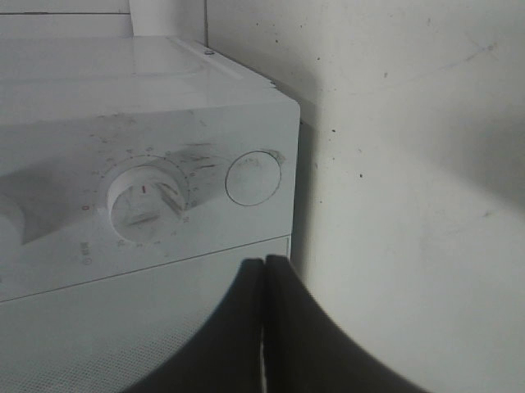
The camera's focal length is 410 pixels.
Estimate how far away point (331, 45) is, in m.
0.226
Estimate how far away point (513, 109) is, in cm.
13.2
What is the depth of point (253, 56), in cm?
33.0
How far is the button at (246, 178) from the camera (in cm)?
25.8
